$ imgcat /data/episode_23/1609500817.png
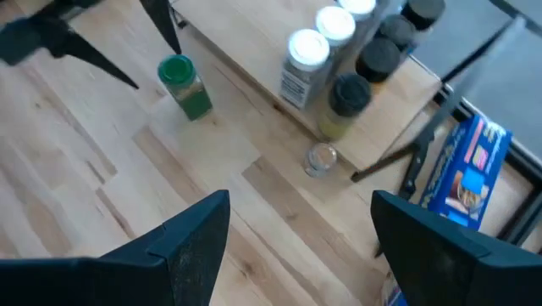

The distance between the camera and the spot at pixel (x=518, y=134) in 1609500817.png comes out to 129.8 cm.
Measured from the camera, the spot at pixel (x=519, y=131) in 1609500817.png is 130.5 cm away.
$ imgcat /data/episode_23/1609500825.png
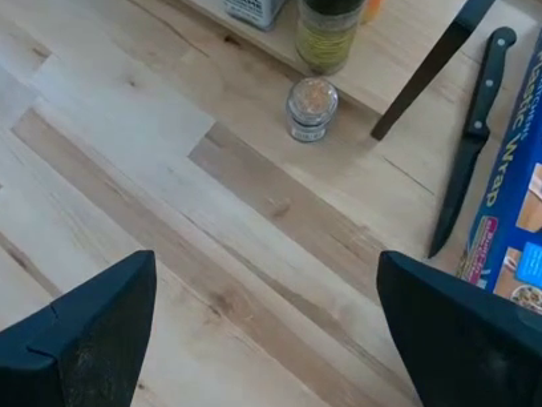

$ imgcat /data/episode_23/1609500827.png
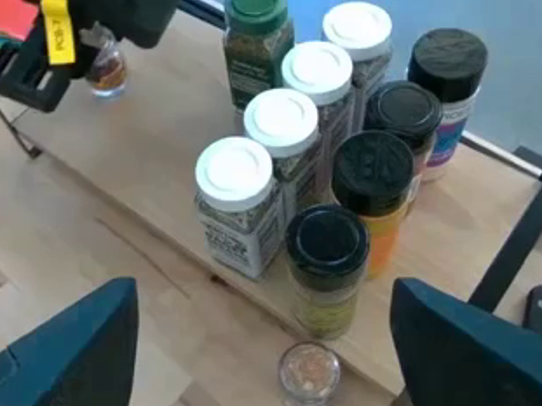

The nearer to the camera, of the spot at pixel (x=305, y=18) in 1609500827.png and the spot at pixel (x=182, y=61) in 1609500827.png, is the spot at pixel (x=182, y=61) in 1609500827.png.
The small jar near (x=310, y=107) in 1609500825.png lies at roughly 33.5 cm from the camera.
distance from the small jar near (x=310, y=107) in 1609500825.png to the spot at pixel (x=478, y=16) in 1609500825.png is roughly 14.3 cm
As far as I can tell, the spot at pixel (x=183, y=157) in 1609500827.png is 46.2 cm from the camera.
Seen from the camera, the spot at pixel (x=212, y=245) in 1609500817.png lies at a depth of 8.5 cm.
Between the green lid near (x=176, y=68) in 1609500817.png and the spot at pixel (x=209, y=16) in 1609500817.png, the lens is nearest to the green lid near (x=176, y=68) in 1609500817.png.
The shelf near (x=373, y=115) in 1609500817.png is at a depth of 39.5 cm.
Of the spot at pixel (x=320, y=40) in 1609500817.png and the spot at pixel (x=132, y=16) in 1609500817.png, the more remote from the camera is the spot at pixel (x=132, y=16) in 1609500817.png.
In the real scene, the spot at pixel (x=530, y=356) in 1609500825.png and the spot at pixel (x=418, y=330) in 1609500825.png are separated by 2.8 cm, point to point.
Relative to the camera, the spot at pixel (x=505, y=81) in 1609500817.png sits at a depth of 138.1 cm.
